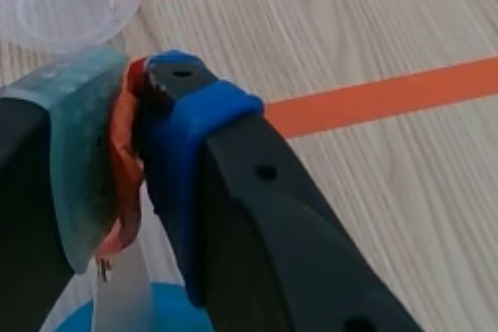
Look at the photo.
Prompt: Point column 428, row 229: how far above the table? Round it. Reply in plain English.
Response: Its height is 0 in.

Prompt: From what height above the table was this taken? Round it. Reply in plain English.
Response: The camera is at 11 in.

